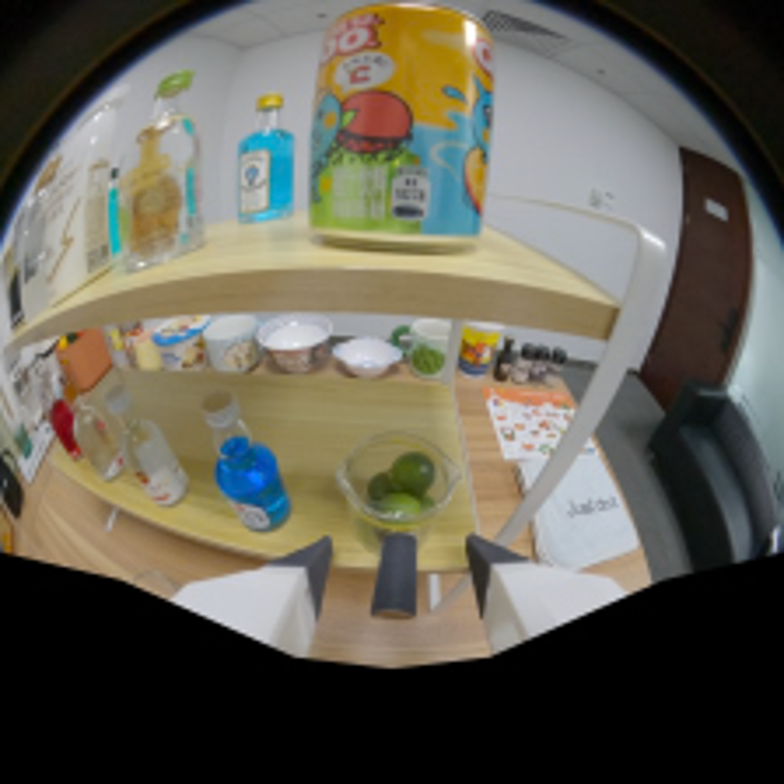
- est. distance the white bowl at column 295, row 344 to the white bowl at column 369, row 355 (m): 0.148
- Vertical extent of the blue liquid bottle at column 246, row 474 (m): 0.098
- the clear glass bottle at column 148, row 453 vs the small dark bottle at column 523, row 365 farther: small dark bottle
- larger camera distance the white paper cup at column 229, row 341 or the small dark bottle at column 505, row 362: small dark bottle
